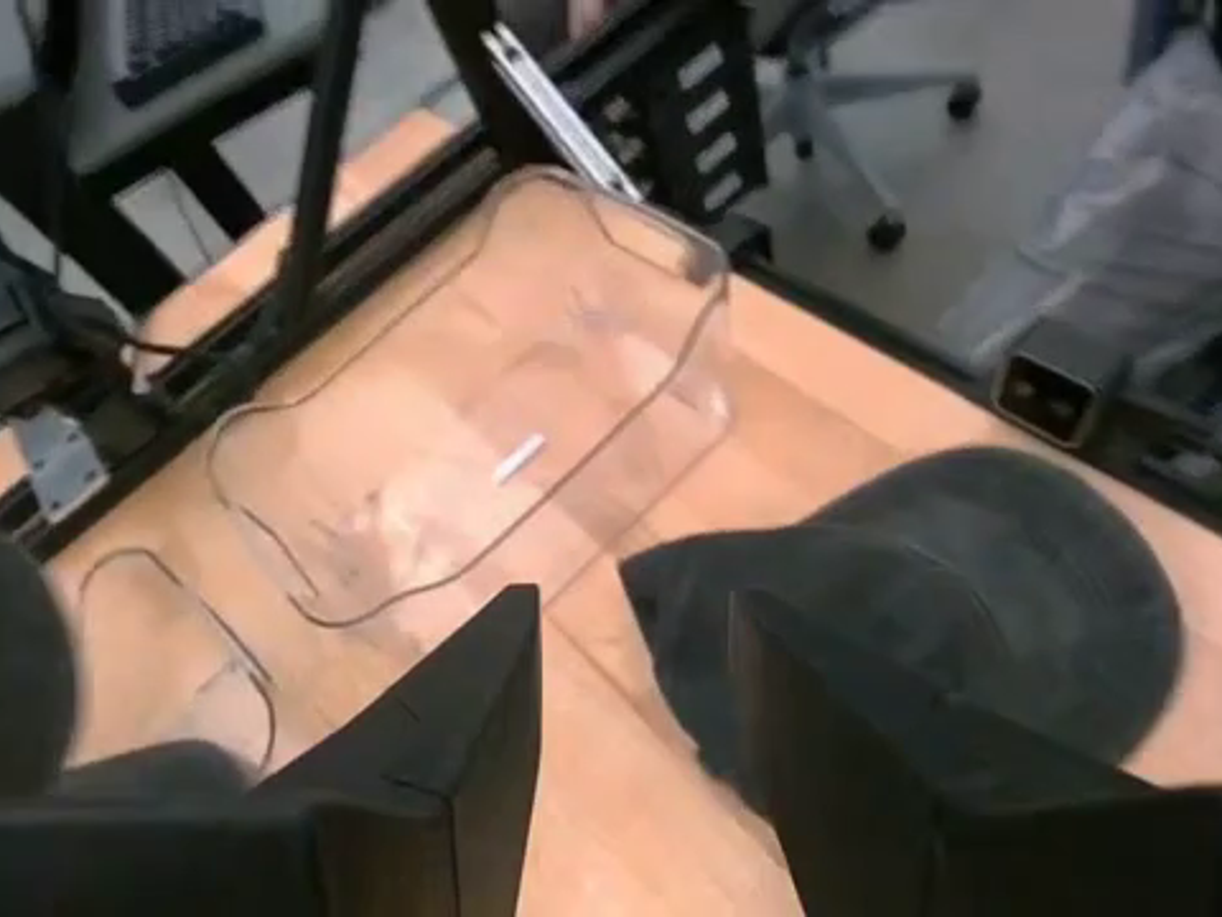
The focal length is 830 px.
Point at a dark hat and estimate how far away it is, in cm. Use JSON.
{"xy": [925, 587], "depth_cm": 32.3}
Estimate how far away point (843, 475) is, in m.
0.421
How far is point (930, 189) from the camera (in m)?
1.547
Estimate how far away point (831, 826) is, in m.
0.076
